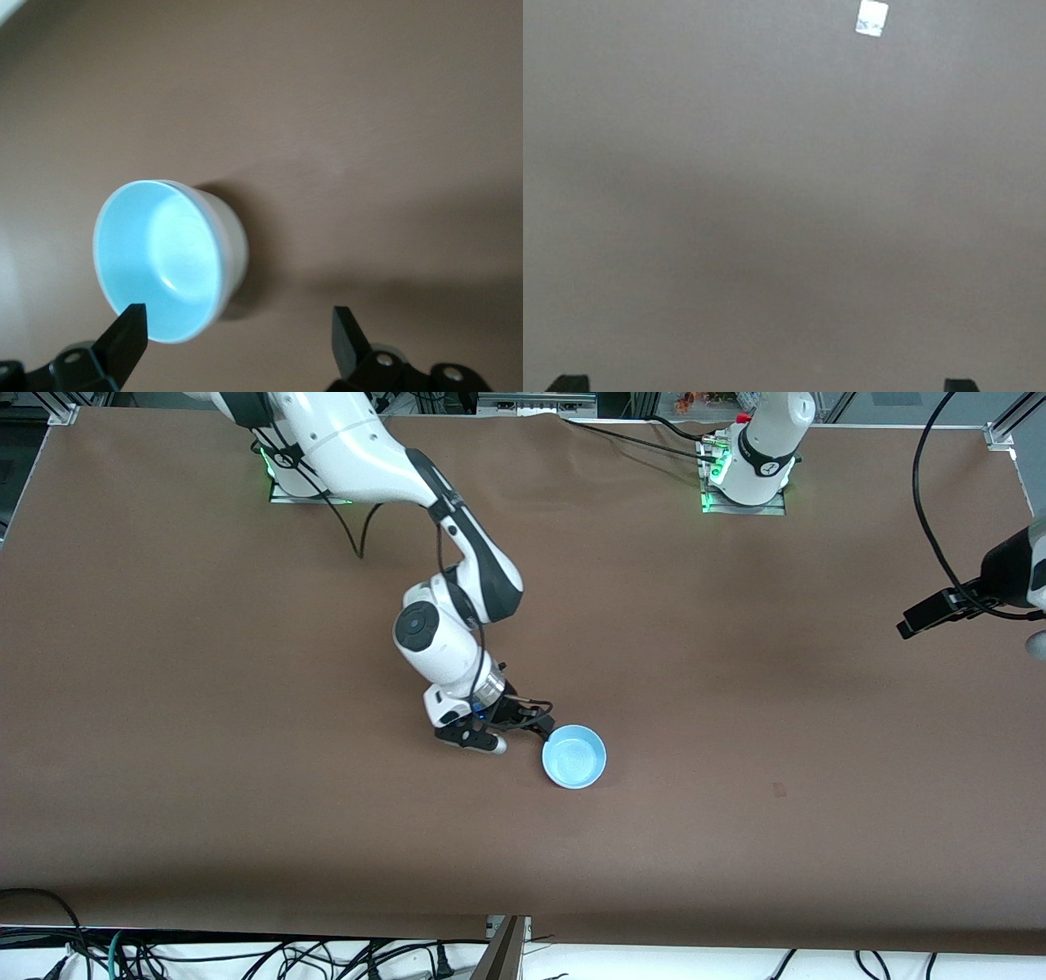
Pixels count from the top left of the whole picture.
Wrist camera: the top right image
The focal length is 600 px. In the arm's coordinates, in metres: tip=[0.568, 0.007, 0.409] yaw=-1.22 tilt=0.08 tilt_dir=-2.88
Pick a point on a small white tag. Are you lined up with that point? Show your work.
Small white tag: pixel (873, 20)
Spot straight below the gripper: (799, 156)
Offset right in the image ≈ 0.072 m
Offset up in the image ≈ 0.126 m
Image right, in the arm's axes = (cos(yaw), sin(yaw)) = (cos(-1.22), sin(-1.22)) = (0.344, -0.939)
Image up, in the arm's axes = (-sin(yaw), cos(yaw)) = (0.939, 0.344)
Move = offset right × image right + offset up × image up = 0.072 × (0.344, -0.939) + 0.126 × (0.939, 0.344) = (0.143, -0.024) m
Target = tip + move = (0.568, 0.007) + (0.143, -0.024) = (0.711, -0.017) m
Distance to move = √(0.143² + (-0.024)²) = 0.145 m
Lined up (within 0.02 m)? 0.145 ≥ 0.02, so no
